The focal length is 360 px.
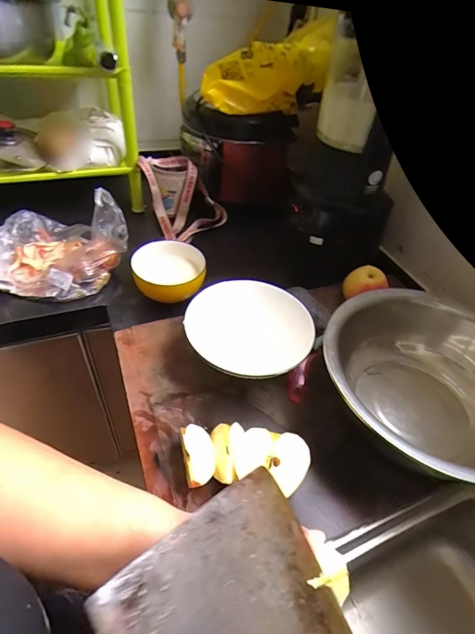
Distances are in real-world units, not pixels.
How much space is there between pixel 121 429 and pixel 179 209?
54.8 centimetres

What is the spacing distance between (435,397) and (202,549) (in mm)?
488

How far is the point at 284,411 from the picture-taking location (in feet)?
1.710

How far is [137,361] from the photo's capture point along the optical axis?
56.1cm

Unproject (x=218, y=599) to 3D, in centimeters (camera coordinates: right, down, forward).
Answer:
(-0.9, 13.8, 17.5)

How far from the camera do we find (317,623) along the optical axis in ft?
0.656

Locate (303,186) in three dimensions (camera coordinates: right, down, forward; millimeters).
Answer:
(129, -256, 704)

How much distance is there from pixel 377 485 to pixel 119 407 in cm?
60.9

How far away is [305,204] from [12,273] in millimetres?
586

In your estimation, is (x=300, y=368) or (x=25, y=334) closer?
(x=300, y=368)

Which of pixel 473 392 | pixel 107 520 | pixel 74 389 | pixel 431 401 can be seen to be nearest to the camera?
pixel 107 520

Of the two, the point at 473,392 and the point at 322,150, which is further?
the point at 322,150

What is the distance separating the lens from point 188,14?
821 mm

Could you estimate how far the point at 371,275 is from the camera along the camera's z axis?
0.644m

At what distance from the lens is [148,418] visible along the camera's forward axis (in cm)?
49.6

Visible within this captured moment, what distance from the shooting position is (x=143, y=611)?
0.155m

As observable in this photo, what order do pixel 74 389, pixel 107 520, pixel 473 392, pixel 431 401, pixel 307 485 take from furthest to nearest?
pixel 74 389, pixel 431 401, pixel 473 392, pixel 307 485, pixel 107 520

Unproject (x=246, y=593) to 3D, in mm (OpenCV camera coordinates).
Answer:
(5, 142, 184)

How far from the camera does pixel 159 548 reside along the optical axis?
0.556 ft

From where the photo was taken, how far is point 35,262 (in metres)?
0.694

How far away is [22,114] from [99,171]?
13.06 inches

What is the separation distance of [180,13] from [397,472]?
3.258 feet
